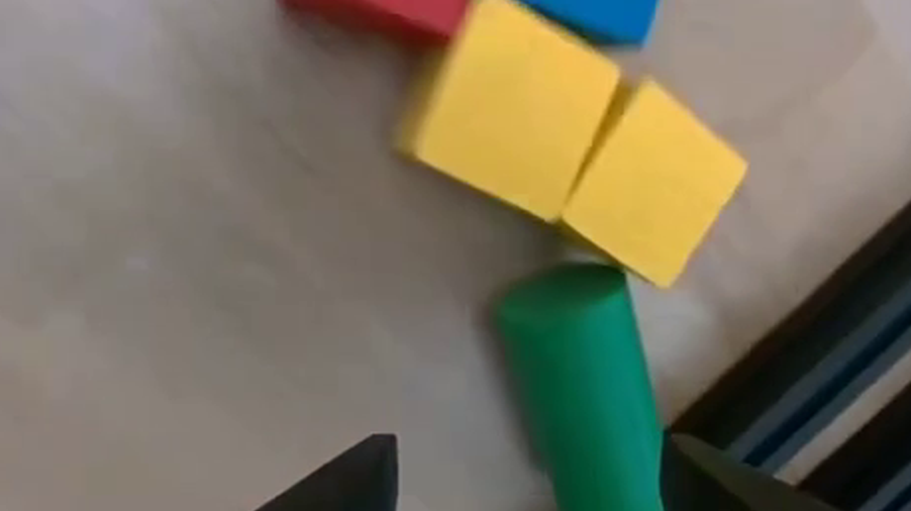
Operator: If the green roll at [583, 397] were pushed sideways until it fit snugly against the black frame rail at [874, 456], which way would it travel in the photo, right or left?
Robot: Right.
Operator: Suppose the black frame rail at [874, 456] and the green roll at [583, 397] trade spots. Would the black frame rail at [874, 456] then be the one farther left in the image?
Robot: Yes.
